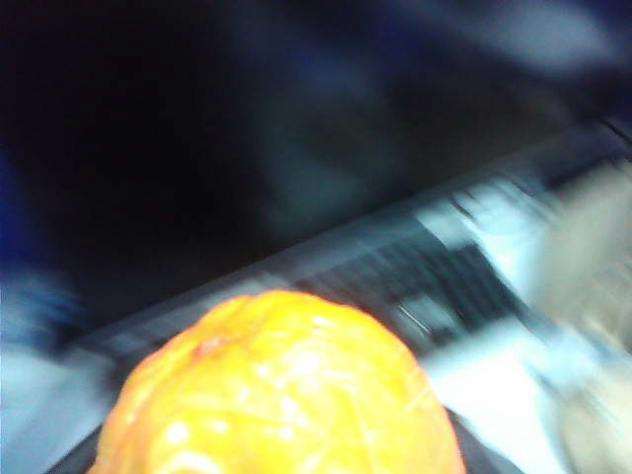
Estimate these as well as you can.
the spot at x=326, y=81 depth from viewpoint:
270 mm
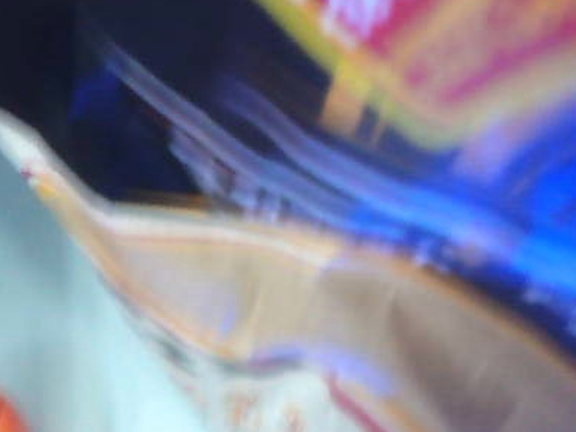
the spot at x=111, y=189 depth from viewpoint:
190 mm
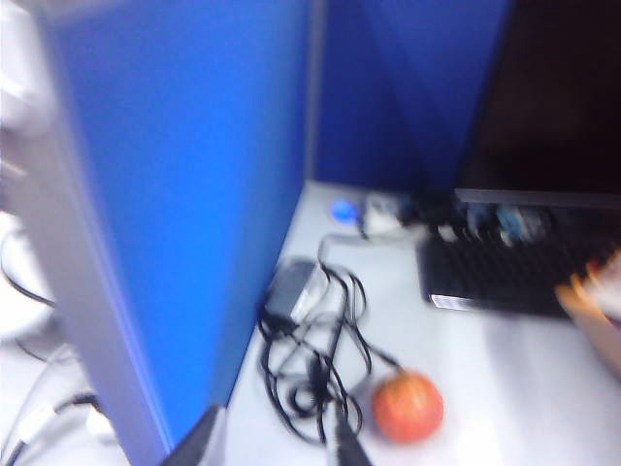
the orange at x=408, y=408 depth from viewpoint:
439 mm
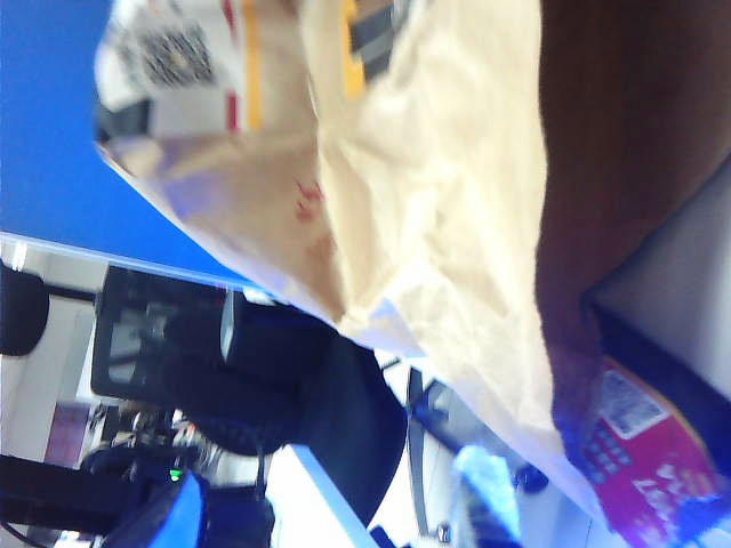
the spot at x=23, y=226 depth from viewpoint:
604 mm
